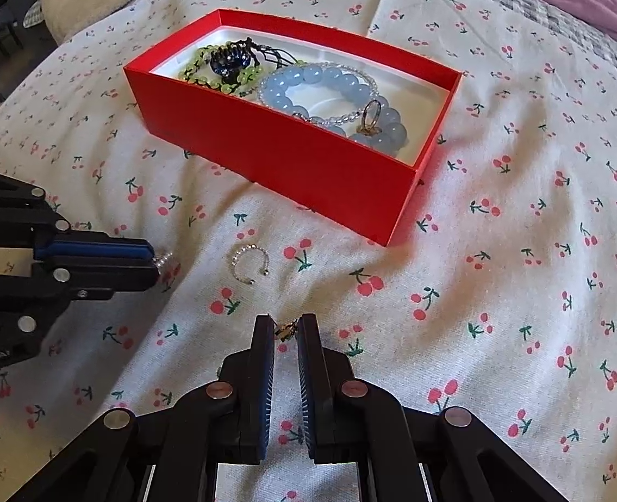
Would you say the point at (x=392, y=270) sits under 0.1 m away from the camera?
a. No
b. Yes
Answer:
a
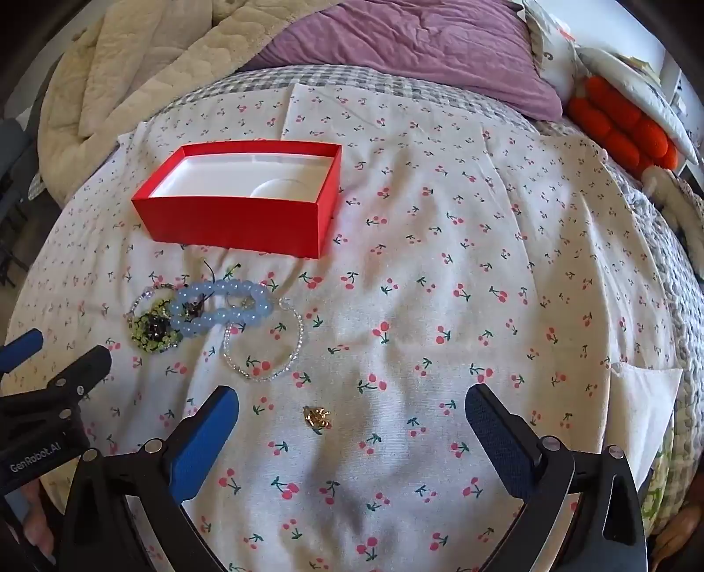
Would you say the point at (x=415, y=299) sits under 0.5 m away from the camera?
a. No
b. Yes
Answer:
b
